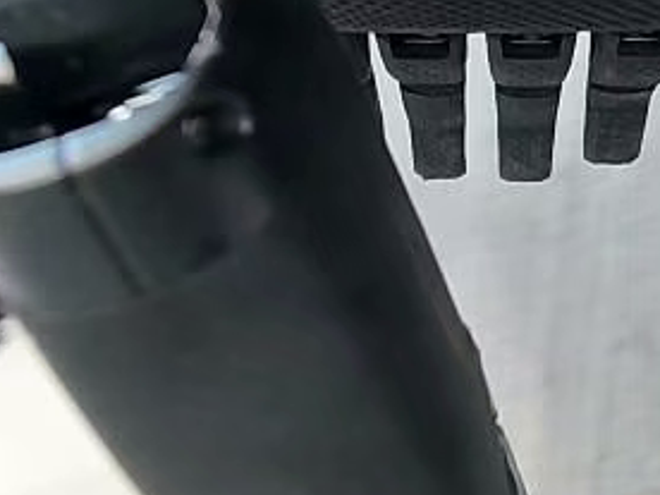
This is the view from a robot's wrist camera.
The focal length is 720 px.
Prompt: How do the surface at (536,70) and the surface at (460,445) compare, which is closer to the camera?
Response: The surface at (460,445) is the nearer one.

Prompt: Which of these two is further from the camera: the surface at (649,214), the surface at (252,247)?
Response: My answer is the surface at (649,214).

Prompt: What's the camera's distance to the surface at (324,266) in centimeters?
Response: It's roughly 5.6cm from the lens.

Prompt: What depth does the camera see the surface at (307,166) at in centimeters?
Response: 5.5cm or so.

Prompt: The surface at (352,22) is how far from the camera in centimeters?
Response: About 8.7cm from the camera.

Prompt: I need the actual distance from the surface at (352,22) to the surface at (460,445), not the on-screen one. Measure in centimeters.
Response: Straight line: 5.0cm.

